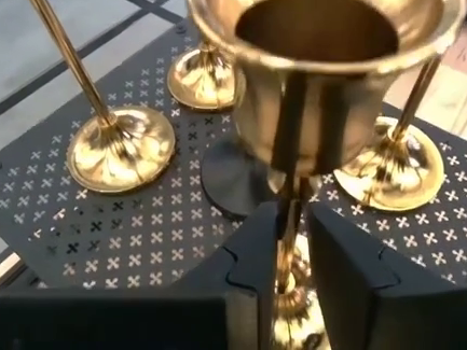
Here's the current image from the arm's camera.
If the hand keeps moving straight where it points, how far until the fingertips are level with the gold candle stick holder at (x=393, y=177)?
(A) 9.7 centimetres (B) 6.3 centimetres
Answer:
A
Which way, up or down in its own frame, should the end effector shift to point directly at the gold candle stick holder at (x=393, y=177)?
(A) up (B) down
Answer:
B
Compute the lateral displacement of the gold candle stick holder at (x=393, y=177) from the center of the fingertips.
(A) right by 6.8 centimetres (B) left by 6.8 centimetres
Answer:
A
